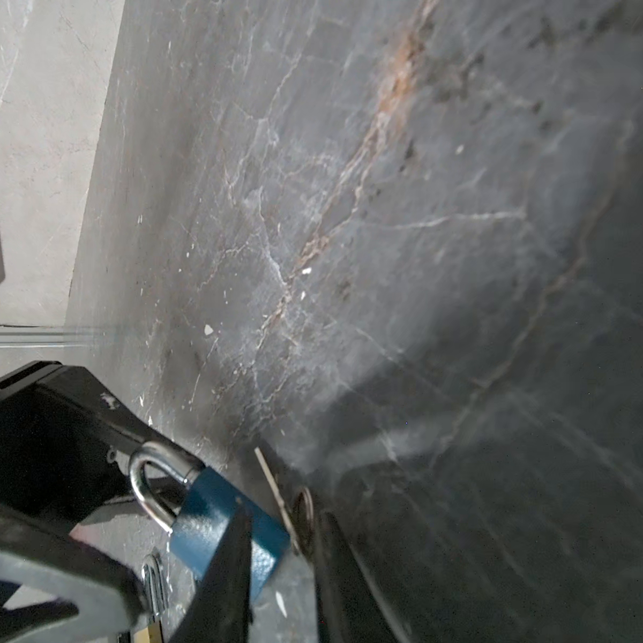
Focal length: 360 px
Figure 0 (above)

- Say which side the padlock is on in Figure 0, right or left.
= left
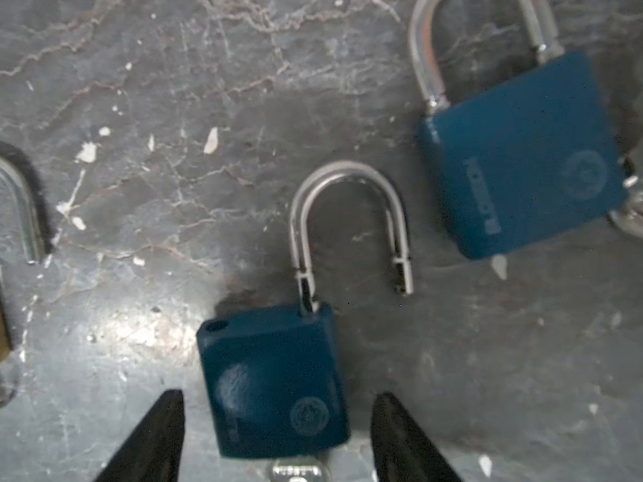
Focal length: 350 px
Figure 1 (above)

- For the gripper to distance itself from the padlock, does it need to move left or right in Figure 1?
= left
